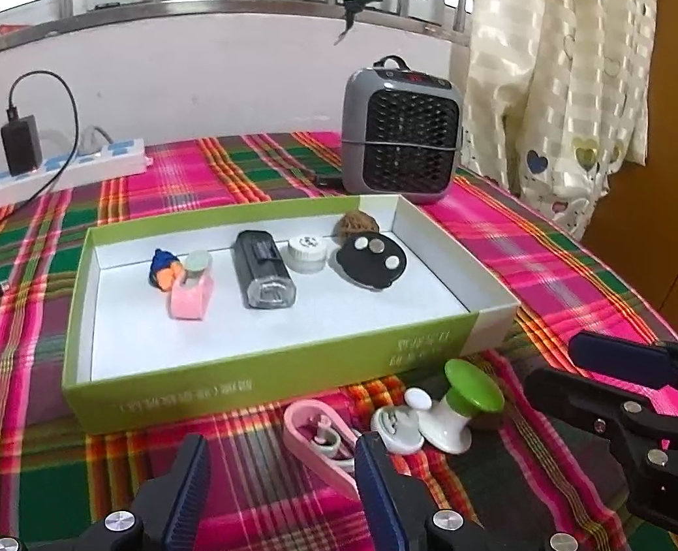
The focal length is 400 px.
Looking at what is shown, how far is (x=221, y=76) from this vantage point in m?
0.56

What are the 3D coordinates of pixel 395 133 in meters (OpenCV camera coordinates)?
(0.054, -0.131, 0.352)

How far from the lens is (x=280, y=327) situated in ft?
0.74

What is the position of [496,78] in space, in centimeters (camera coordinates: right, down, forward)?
(31.4, -39.2, 67.8)

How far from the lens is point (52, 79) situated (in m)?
0.43

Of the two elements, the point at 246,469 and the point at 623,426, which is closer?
the point at 623,426

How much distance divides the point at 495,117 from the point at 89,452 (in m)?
0.83

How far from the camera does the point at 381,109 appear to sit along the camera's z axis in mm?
339

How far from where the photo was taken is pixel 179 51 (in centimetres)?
50.7

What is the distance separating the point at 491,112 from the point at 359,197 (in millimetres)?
570

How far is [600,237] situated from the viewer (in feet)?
3.11

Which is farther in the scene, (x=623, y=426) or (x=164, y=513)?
(x=623, y=426)

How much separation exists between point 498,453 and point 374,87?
29.8cm

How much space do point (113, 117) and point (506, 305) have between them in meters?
0.58

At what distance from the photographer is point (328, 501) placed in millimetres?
145

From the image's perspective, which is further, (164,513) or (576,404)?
(576,404)

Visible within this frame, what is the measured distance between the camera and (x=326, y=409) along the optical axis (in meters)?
0.16
